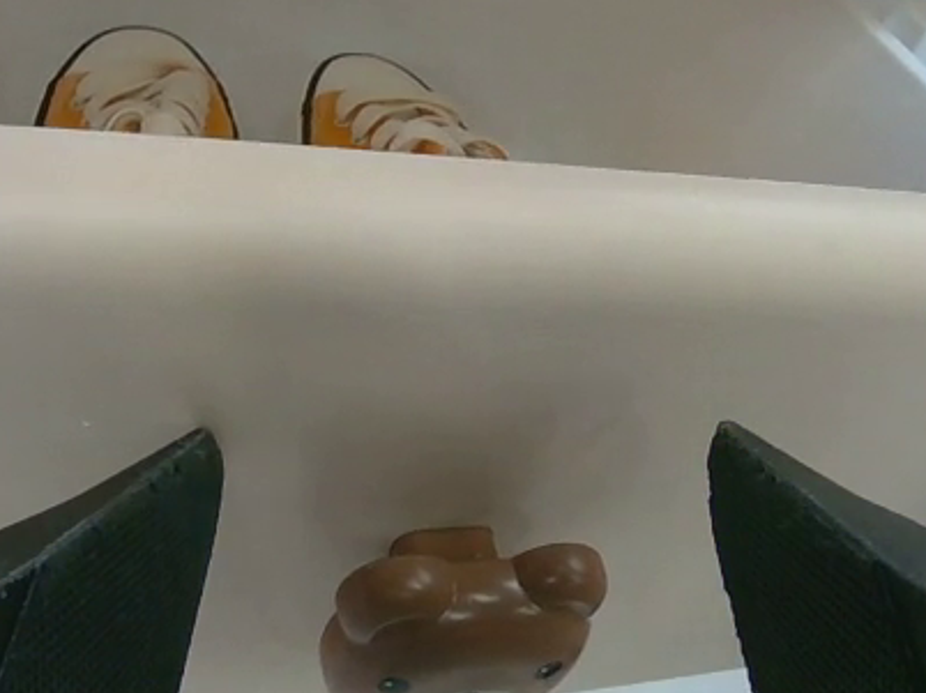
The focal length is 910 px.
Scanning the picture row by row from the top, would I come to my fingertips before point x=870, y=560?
yes
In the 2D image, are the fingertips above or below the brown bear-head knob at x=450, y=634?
above
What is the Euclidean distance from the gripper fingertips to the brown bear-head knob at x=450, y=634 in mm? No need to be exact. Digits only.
34
